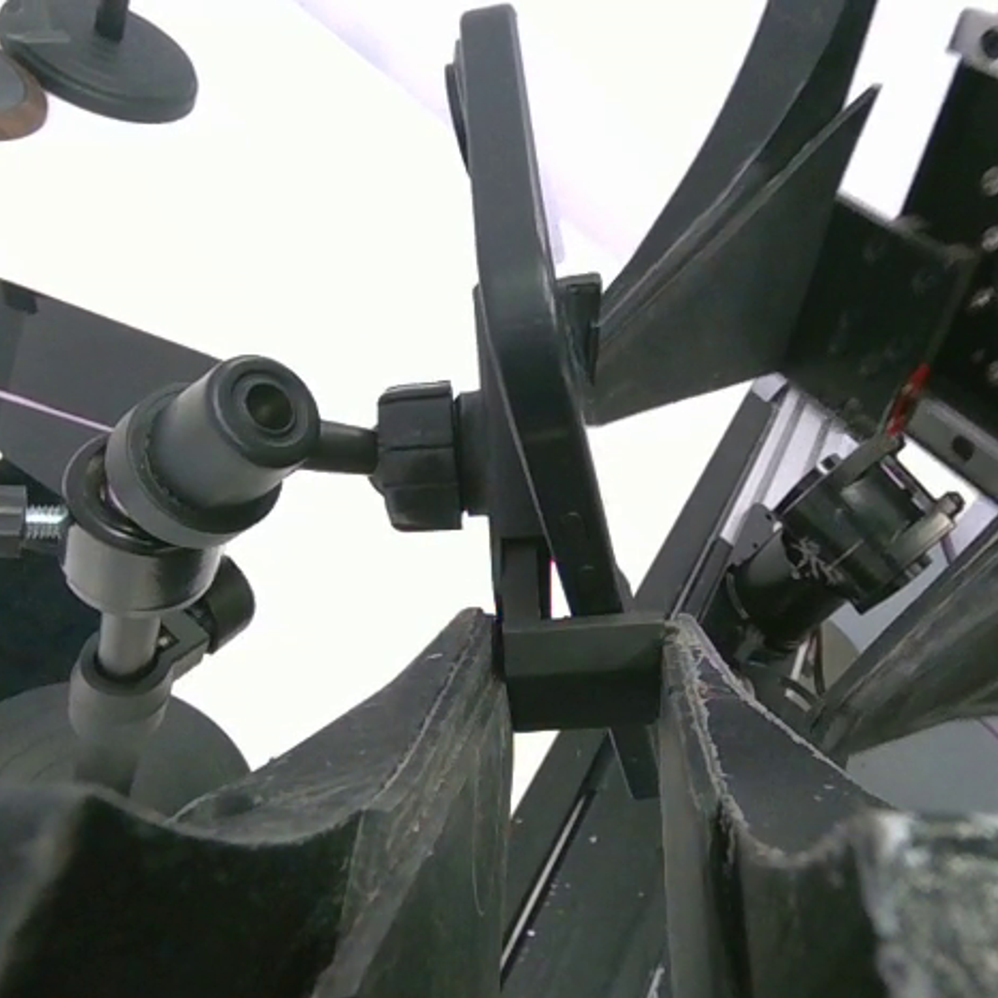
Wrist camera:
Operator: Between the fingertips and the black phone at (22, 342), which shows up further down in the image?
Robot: the fingertips
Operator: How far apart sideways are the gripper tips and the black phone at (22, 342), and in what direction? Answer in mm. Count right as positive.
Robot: -274
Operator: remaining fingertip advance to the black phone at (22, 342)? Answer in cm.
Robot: 24.9
